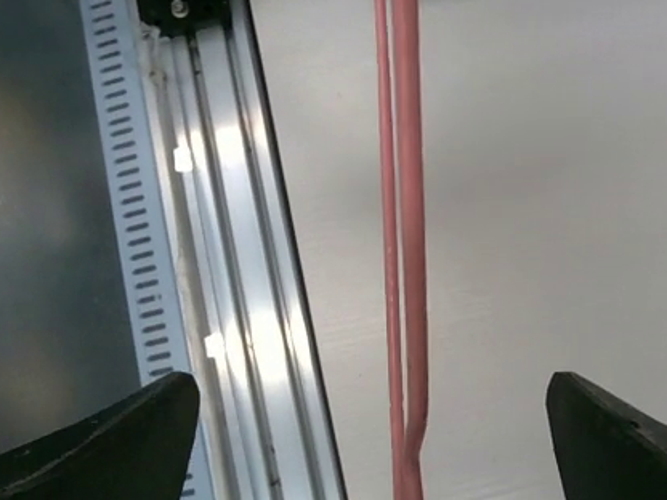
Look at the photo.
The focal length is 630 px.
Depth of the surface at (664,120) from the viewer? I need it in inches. 16.9 in
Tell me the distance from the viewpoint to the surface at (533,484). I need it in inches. 15.8 in
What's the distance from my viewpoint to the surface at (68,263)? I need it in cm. 49.4 cm
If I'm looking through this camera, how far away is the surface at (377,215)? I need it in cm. 45.6 cm
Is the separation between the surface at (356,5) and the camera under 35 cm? no
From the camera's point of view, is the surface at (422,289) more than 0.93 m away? no
